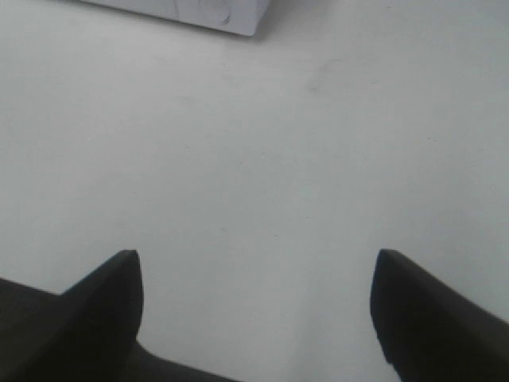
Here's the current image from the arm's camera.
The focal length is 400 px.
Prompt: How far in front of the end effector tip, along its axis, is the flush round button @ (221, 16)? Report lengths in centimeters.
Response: Something like 37.8 centimeters.

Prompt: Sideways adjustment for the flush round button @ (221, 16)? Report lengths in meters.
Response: Estimate: 0.029 meters left.

